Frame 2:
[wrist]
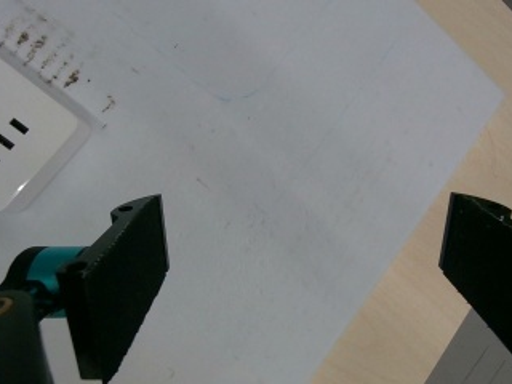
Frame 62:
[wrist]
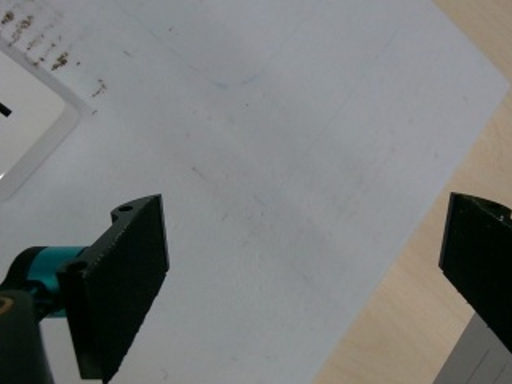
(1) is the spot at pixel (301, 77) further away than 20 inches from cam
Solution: no
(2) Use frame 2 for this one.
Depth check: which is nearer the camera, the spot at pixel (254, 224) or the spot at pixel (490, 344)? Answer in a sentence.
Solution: The spot at pixel (254, 224) and the spot at pixel (490, 344) differ in depth, and the closer of them is the spot at pixel (254, 224).
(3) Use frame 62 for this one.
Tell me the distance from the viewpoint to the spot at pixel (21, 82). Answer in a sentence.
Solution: Measured from the camera, the spot at pixel (21, 82) is 8.9 inches away.
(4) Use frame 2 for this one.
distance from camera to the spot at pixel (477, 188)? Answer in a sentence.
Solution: Measured from the camera, the spot at pixel (477, 188) is 13.7 inches away.
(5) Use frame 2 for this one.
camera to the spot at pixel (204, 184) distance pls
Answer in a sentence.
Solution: The camera is separated from the spot at pixel (204, 184) by 11.4 inches.
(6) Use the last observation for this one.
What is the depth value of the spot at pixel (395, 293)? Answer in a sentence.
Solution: The spot at pixel (395, 293) appears at a camera distance of 12.2 inches.
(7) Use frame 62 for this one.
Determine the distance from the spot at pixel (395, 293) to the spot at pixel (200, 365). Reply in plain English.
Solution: Straight-line distance, the spot at pixel (395, 293) to the spot at pixel (200, 365): 7.1 inches.
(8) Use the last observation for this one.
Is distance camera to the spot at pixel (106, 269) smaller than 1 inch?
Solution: no
